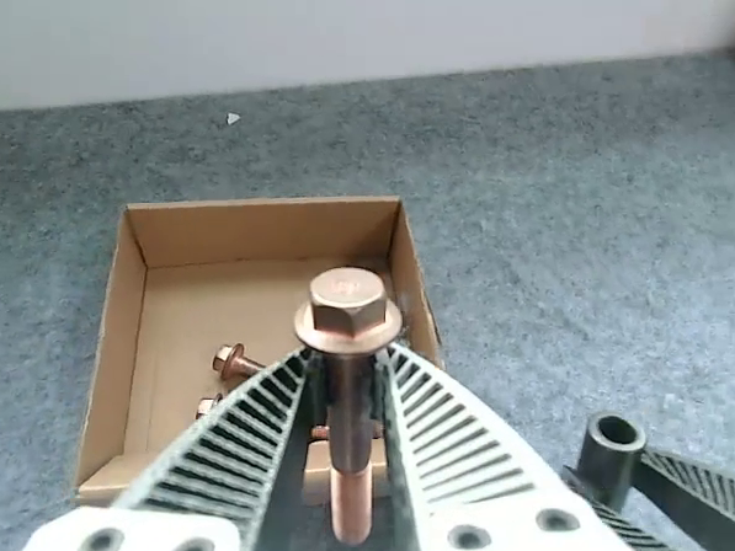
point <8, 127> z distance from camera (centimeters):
39
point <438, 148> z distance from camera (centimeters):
42
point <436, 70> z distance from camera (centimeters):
47
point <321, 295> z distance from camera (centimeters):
12
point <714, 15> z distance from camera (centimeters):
50
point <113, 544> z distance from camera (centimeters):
7
